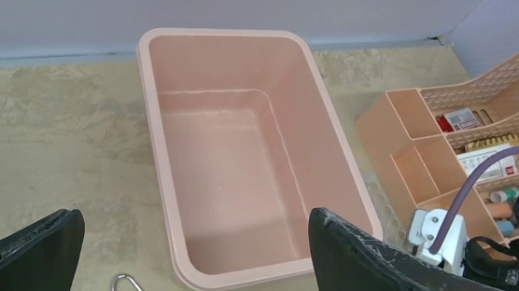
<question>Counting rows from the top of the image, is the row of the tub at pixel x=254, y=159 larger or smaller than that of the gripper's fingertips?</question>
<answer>The row number is smaller for the tub at pixel x=254, y=159.</answer>
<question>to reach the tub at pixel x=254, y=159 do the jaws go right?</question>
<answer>yes</answer>
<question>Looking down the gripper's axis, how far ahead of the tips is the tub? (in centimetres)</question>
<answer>Around 29.4 centimetres forward.</answer>
